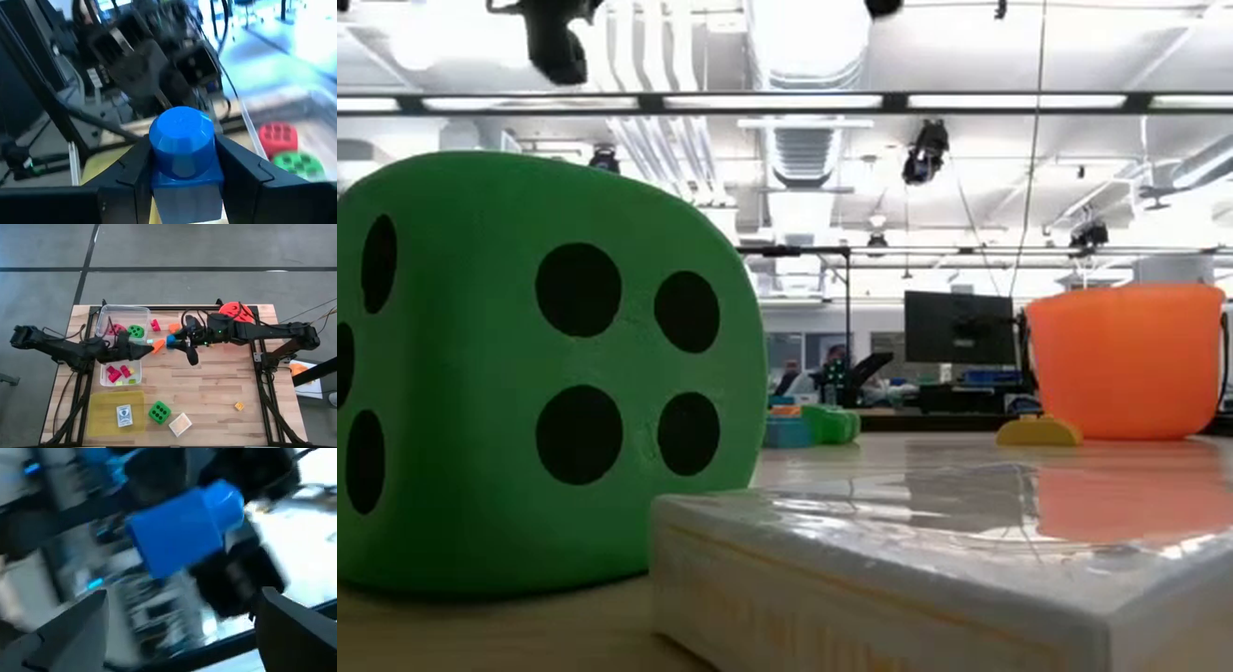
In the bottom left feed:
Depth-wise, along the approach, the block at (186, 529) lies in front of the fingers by 3.5 centimetres.
